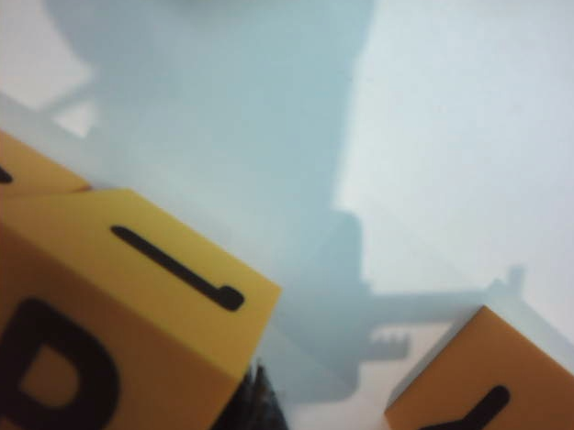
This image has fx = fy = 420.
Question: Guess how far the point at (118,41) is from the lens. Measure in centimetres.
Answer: 11.2 centimetres

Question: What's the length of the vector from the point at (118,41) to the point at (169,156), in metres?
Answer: 0.032 metres

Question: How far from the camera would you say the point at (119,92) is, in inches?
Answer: 4.5 inches

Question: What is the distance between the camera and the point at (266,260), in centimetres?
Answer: 12.9 centimetres

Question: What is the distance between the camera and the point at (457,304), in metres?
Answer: 0.137 metres

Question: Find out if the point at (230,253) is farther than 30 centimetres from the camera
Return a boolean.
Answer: false

